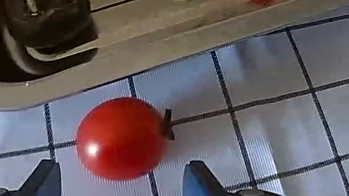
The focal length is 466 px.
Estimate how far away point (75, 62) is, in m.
0.23
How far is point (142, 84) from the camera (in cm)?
21.7
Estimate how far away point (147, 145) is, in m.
0.18
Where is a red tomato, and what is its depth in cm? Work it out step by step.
Pixel: (122, 136)
Opposite edges: (78, 126), (166, 152)
Span in pixels = √((166 - 78)² + (152 - 126)²) = 92 px
Actual span ≈ 3.6 cm
Depth = focal length × actual span / span in pixels = 466 × 3.6 / 92 = 18.2 cm
